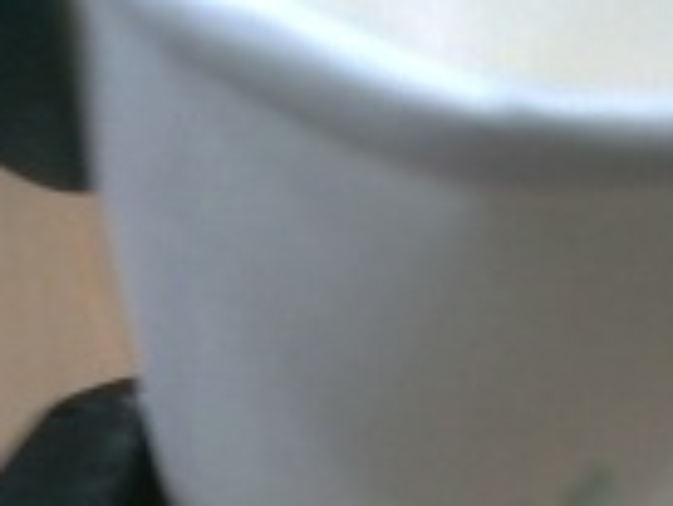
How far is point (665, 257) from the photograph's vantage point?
0.046 m

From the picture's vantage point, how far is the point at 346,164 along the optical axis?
4.6 cm

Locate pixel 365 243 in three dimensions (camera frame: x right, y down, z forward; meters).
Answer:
(0.001, 0.000, 0.048)

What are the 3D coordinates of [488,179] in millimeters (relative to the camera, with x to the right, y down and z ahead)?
(6, -3, 44)

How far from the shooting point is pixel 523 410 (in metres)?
0.052

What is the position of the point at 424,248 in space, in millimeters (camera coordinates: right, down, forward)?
(4, 0, 47)

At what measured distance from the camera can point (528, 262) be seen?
0.151 ft

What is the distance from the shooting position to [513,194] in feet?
0.144

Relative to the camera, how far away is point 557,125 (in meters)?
0.042

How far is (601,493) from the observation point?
0.187ft

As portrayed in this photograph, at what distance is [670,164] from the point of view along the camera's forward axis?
1.67 inches

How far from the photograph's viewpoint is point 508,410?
0.053 metres
